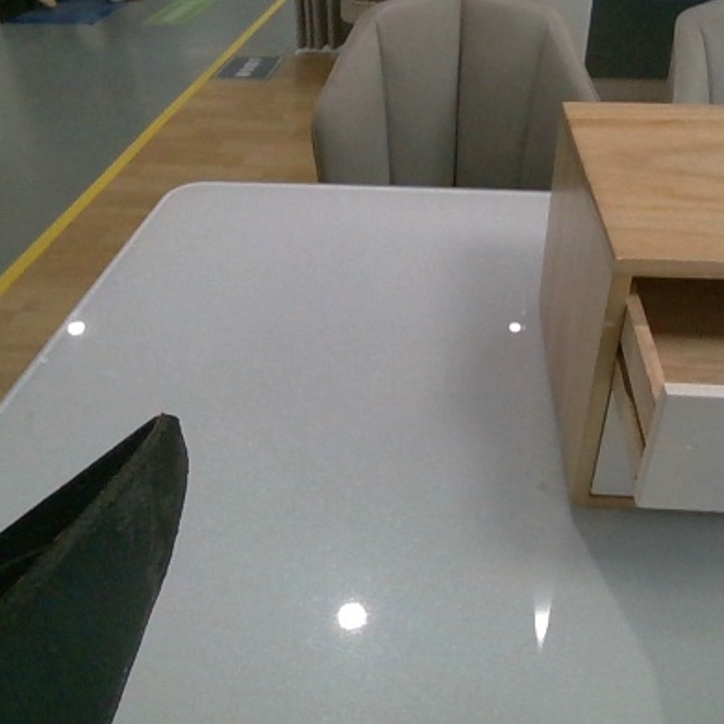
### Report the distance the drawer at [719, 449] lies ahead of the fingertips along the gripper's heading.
About 18.9 centimeters.

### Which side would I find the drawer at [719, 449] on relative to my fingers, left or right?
I'm going with right.

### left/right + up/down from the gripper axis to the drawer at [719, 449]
Shift 14.1 centimeters right and 17.2 centimeters down.

